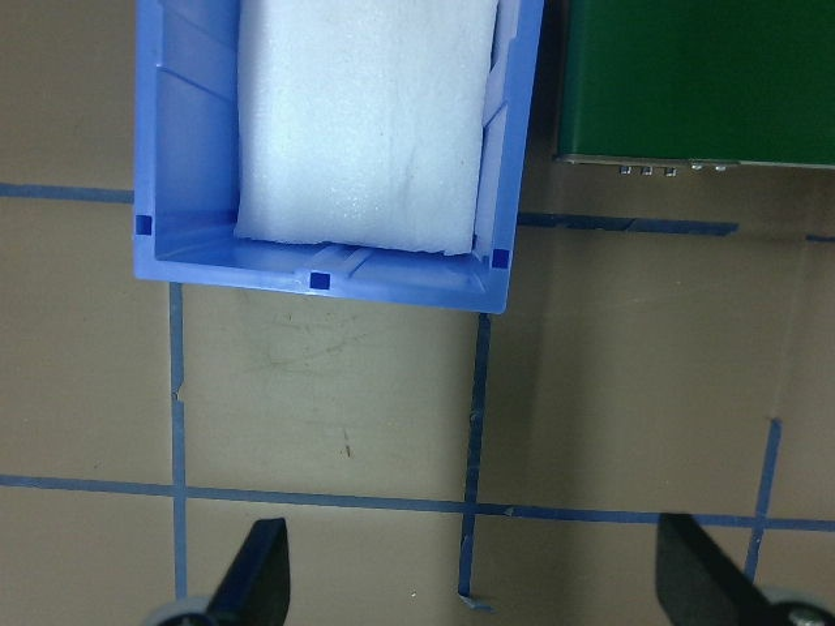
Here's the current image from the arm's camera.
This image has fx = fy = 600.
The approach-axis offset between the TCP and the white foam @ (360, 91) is 0.26 m.
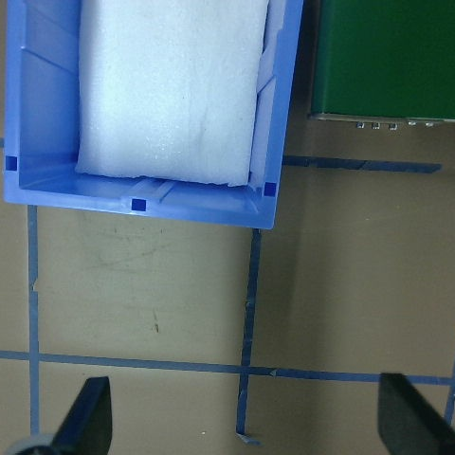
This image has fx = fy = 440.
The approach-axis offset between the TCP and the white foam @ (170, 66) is 0.26 m.
